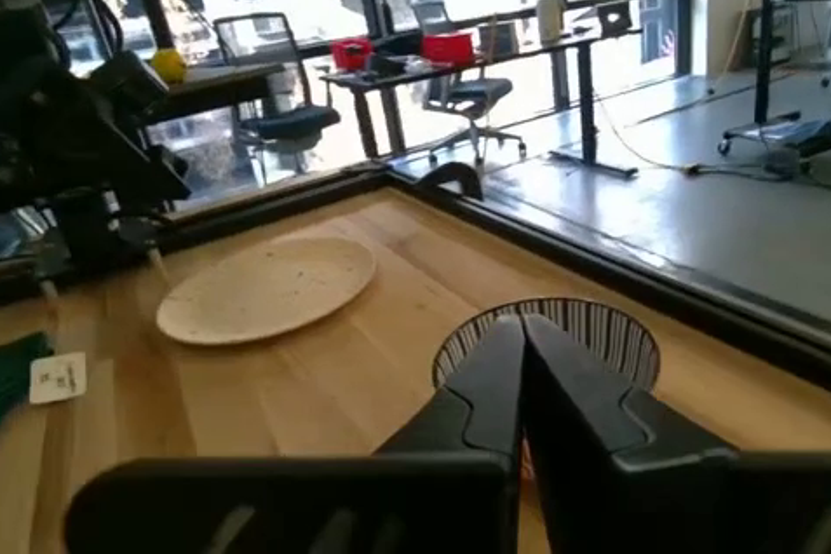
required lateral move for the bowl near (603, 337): right
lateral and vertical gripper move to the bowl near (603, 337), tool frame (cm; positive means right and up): [7.0, -12.1]
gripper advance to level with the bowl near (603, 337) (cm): 21.0
